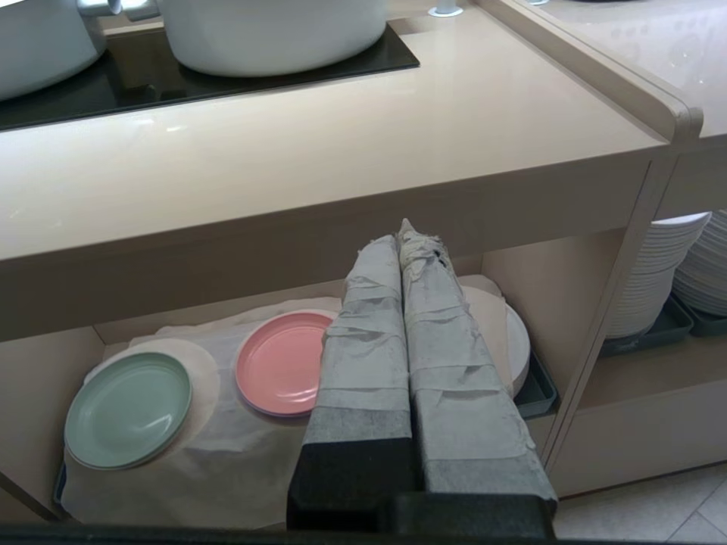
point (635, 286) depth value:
769 millimeters
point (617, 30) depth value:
700 millimeters
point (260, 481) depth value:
724 millimeters
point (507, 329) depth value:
831 millimeters
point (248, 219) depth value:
415 millimeters
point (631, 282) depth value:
757 millimeters
